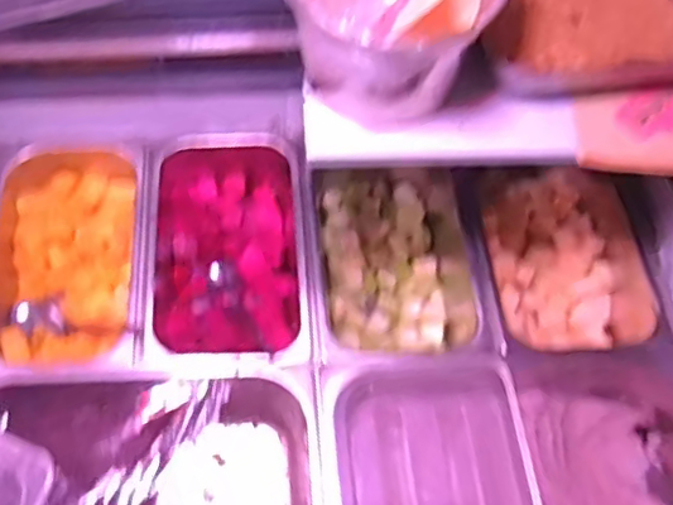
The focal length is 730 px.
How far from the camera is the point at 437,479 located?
646 mm

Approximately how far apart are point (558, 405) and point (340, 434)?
22.7 centimetres

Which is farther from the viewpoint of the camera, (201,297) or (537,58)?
(201,297)

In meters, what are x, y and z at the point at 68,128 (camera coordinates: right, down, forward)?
(-0.304, -0.141, 0.794)

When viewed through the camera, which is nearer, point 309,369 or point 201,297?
point 309,369

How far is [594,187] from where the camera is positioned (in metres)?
0.843

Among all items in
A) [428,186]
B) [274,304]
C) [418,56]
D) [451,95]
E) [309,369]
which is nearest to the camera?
[418,56]

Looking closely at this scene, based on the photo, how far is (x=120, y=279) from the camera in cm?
73.0

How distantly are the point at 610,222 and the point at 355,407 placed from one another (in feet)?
1.192

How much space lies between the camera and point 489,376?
2.217 ft

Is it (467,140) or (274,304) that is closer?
(467,140)

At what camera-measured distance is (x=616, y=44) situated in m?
0.631

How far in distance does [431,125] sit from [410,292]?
243mm

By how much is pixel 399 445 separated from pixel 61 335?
34.8 centimetres

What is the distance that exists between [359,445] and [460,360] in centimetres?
11.8

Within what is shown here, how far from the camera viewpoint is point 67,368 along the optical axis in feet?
2.088

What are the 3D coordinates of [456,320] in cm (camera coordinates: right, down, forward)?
(11.9, 6.7, 78.2)

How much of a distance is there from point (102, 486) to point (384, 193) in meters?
0.441

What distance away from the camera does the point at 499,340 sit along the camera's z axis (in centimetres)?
70.8

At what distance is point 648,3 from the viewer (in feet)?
2.198

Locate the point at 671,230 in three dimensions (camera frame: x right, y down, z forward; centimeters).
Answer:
(31.5, -2.4, 75.5)

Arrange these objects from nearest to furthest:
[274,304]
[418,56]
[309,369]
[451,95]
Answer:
[418,56] < [451,95] < [309,369] < [274,304]

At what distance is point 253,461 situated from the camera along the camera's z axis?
0.730m
